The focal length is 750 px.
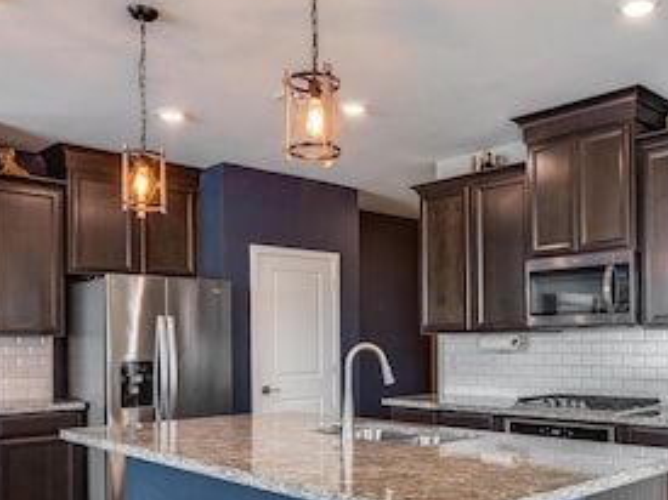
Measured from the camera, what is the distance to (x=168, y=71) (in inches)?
161

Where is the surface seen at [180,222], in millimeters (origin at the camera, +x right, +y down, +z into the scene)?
(-1124, -181, 6083)

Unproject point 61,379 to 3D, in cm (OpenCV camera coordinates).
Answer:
(-189, 95, 565)

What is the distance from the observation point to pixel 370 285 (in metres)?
8.00

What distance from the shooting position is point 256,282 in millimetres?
6050

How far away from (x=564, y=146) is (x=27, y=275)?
359 centimetres

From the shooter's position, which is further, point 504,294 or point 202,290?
point 202,290

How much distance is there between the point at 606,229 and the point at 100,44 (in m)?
2.66

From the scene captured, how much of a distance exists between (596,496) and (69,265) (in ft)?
14.4

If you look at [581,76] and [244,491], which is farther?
[581,76]

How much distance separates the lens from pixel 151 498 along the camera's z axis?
3.31 m

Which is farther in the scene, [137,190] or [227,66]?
[227,66]

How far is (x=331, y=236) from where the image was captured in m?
6.56

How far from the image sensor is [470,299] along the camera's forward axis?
4929 millimetres

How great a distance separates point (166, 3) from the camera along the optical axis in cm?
329

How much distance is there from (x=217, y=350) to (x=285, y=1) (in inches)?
120

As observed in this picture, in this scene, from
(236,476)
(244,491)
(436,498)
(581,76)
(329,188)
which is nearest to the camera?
(436,498)

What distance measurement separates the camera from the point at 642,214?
153 inches

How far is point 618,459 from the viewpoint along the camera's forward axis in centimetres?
212

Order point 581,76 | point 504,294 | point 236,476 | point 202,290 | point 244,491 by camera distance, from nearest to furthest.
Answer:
point 236,476, point 244,491, point 581,76, point 504,294, point 202,290

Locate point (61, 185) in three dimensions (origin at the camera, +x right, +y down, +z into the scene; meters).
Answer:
(-1.81, -0.40, 5.62)

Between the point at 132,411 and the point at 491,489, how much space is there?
386cm

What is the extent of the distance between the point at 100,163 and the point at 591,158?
3.44 metres
